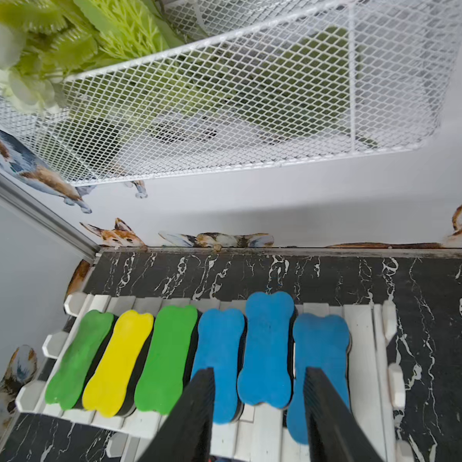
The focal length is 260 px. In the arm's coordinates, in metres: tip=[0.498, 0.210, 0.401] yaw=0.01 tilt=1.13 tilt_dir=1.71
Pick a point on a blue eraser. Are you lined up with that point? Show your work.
Blue eraser: pixel (266, 348)
Where the gripper would land if lowered vertically: (298, 408)
Error right in the image ≈ -0.020 m
Error up in the image ≈ 0.034 m
Image right, in the arm's axes = (cos(yaw), sin(yaw)) = (cos(0.01), sin(0.01)) = (1.000, 0.010)
Image up, in the arm's axes = (-sin(yaw), cos(yaw)) = (-0.010, 1.000)
Move = error right * image right + error up * image up = -0.020 * (1.000, 0.010) + 0.034 * (-0.010, 1.000) = (-0.020, 0.034) m
Goal = tip + move = (0.498, 0.210) + (-0.020, 0.034) = (0.478, 0.244) m
Distance to move = sqrt((-0.020)^2 + 0.034^2) = 0.039 m
Lined up (within 0.02 m)? 0.039 >= 0.02, so no
